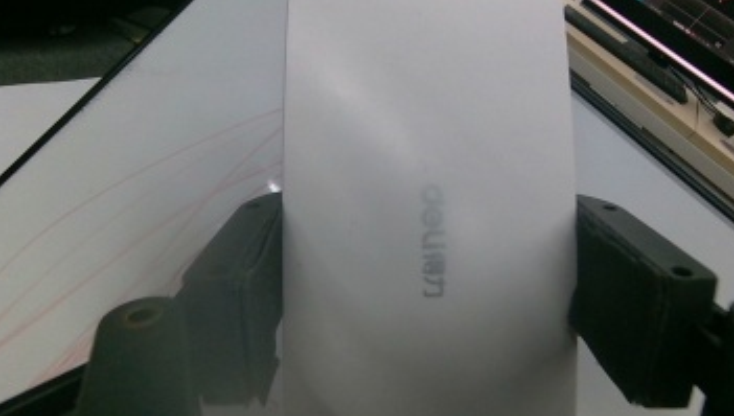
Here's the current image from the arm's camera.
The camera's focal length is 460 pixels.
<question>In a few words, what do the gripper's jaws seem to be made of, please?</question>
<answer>Dark plastic, it seems.</answer>
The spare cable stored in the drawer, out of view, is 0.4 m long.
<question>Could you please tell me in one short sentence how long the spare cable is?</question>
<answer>The spare cable is 0.4 m long.</answer>
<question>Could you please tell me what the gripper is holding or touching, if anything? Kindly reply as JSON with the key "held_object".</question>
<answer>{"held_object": "smooth white rectangular object with grey lettering"}</answer>
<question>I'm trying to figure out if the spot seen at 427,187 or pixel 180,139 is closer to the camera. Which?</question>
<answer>Should be the spot seen at 427,187.</answer>
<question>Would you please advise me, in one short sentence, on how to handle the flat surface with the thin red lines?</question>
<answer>Please avoid scraping the gripper across it, as that could scratch the surface.</answer>
